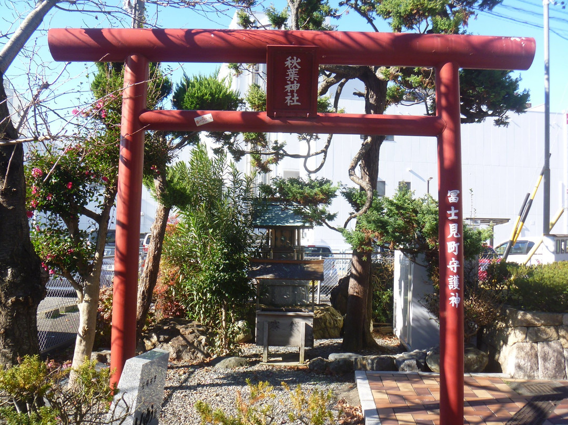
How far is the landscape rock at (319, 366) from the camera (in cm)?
691.0
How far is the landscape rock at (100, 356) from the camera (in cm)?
675.4
